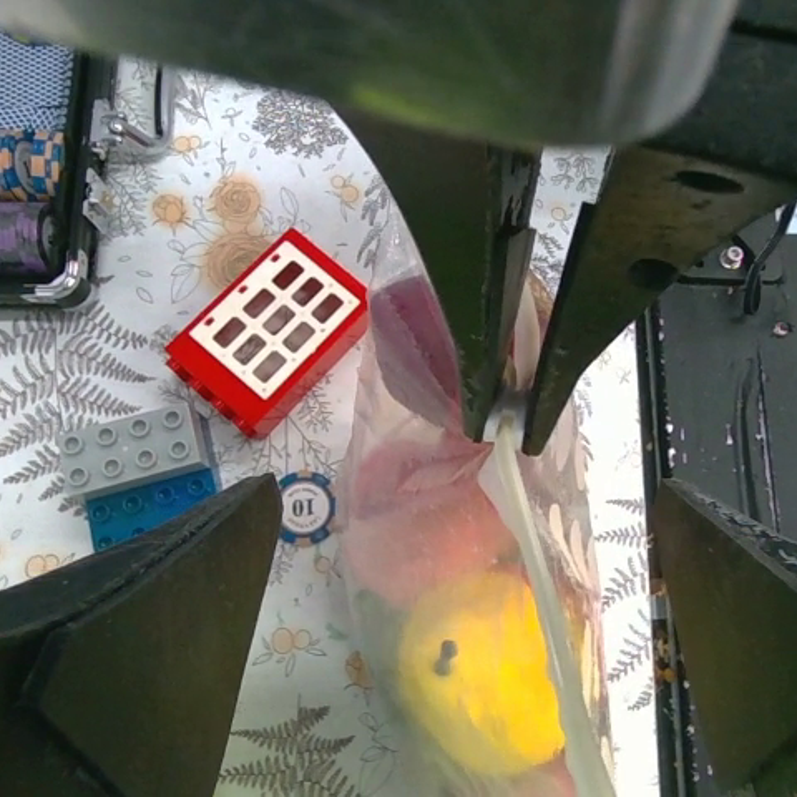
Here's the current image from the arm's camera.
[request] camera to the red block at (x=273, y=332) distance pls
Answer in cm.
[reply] 37.6 centimeters
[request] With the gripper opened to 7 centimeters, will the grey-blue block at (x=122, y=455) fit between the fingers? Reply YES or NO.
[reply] YES
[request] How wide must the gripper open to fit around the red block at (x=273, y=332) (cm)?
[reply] 6.7 centimeters
